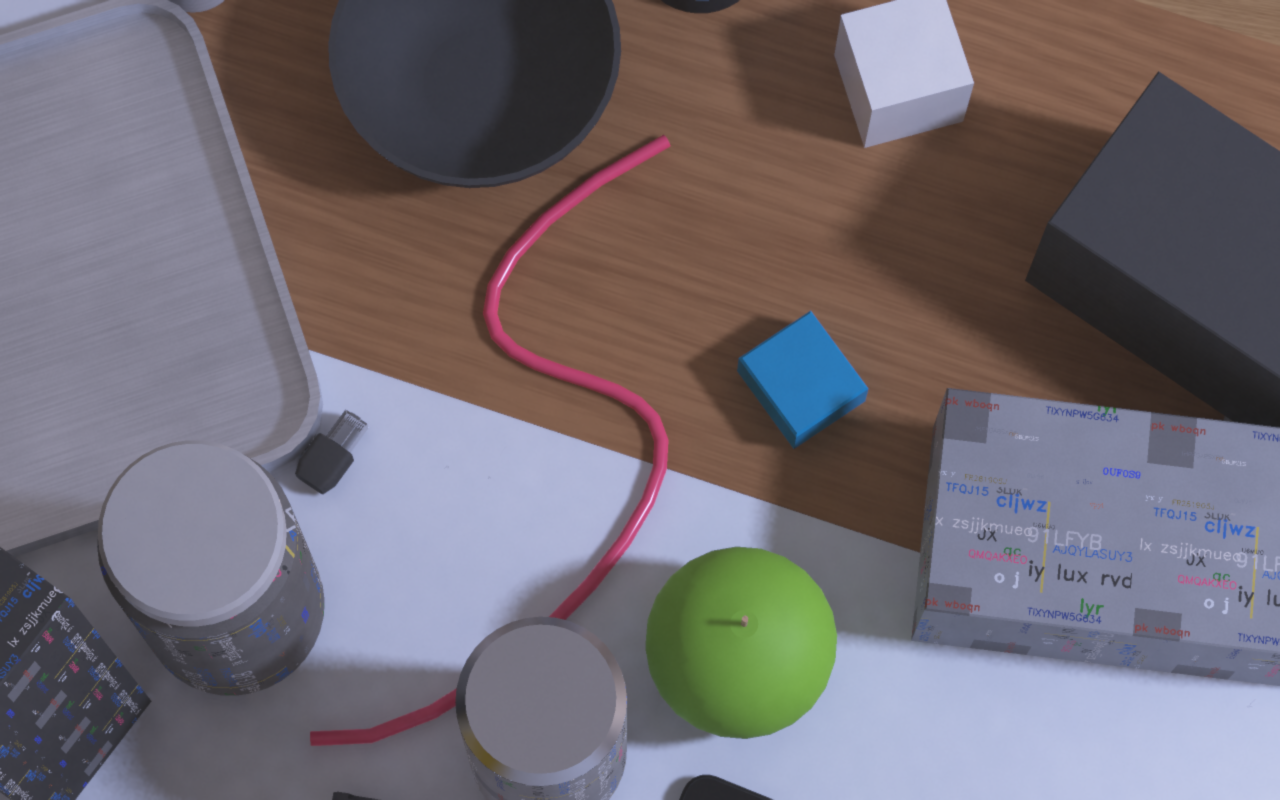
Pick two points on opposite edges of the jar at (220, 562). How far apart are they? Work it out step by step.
Physical span ≈ 7.5 cm
Endpoints: (124, 611), (298, 524)
Span in the image = √((298 − 124)² + (611 − 524)²) = 195 px
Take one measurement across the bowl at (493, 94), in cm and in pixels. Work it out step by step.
Physical span ≈ 11.9 cm
Endpoints: (336, 94), (611, 94)
Span in the image = 611 − 336 = 275 px
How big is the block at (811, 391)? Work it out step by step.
Physical span ≈ 4.6 cm
Endpoints: (771, 336), (833, 422)
Span in the image = √((833 − 771)² + (422 − 336)²) = 106 px
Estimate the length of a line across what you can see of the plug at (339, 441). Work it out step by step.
Physical span ≈ 3.6 cm
Endpoints: (308, 485), (357, 417)
Span in the image = √((357 − 308)² + (485 − 417)²) = 84 px
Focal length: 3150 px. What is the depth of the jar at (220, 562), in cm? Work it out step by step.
Depth = focal length × physical span ÷ span in the image = 3150 × 7.5 ÷ 195 = 121.2 cm
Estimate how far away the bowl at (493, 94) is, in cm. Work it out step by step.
Depth = focal length × physical span ÷ span in the image = 3150 × 11.9 ÷ 275 = 136.3 cm
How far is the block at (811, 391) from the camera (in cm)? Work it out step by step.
Depth = focal length × physical span ÷ span in the image = 3150 × 4.6 ÷ 106 = 136.7 cm
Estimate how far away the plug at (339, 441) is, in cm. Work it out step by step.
Depth = focal length × physical span ÷ span in the image = 3150 × 3.6 ÷ 84 = 135.0 cm
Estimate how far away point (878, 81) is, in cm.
135.9
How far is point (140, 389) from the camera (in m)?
1.364
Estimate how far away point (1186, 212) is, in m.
1.308
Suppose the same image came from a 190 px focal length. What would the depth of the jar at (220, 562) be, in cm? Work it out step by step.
Depth = focal length × physical span ÷ span in the image = 190 × 7.5 ÷ 195 = 7.3 cm
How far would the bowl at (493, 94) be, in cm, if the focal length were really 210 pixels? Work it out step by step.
Depth = focal length × physical span ÷ span in the image = 210 × 11.9 ÷ 275 = 9.1 cm
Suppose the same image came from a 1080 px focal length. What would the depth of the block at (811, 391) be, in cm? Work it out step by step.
Depth = focal length × physical span ÷ span in the image = 1080 × 4.6 ÷ 106 = 46.9 cm
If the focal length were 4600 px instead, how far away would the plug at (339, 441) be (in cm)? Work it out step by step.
Depth = focal length × physical span ÷ span in the image = 4600 × 3.6 ÷ 84 = 197.1 cm
